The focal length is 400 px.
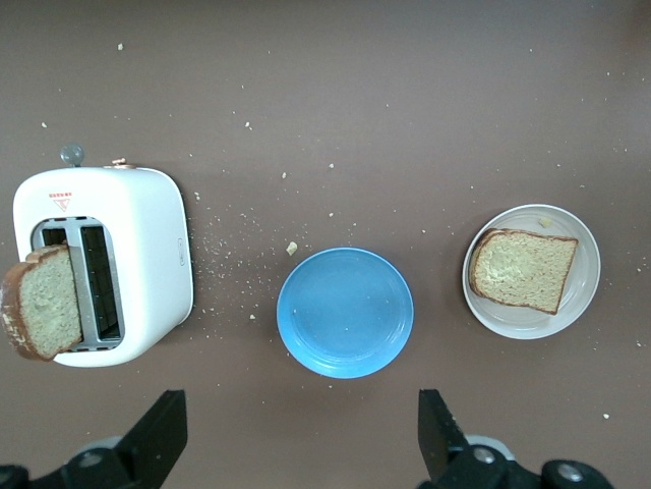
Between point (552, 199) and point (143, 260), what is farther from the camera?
point (552, 199)

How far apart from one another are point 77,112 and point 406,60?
1.521ft

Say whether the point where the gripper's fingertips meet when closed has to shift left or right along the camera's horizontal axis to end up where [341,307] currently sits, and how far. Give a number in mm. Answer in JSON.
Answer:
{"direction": "right", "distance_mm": 29}

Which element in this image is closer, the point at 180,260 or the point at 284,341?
the point at 180,260

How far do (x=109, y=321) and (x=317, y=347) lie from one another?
0.28m

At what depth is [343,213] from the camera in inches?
22.42

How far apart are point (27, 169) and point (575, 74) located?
78.1 centimetres

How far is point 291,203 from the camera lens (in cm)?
56.8

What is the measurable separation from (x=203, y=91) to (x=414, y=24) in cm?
30.1

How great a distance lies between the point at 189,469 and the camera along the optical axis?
63.8cm

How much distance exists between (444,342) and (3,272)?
672 mm

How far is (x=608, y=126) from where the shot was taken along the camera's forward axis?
54.6 centimetres

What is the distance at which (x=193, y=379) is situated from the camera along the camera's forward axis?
613 millimetres

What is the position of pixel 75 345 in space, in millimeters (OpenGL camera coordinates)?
(-281, -107, -434)

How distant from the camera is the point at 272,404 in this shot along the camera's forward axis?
0.62 m

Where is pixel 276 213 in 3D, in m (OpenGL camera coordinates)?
(-0.076, 0.051, -0.570)

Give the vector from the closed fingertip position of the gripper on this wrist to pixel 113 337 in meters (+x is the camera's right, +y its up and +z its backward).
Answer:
(-0.231, -0.037, -0.274)

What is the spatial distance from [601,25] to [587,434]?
1.975 ft

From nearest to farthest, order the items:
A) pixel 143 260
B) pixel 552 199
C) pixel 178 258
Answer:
pixel 143 260
pixel 178 258
pixel 552 199

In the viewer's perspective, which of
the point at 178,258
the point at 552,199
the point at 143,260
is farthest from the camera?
the point at 552,199

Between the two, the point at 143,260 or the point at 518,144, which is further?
the point at 518,144

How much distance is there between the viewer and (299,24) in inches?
20.84

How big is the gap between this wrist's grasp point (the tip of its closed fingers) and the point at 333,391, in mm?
477

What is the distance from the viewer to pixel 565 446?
2.046 ft

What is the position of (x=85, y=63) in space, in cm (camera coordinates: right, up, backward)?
(-33.5, 25.6, -53.9)

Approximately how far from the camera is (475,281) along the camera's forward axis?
55.0 centimetres

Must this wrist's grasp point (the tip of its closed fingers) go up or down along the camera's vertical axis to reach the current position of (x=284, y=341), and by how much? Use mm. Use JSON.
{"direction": "down", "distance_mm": 73}
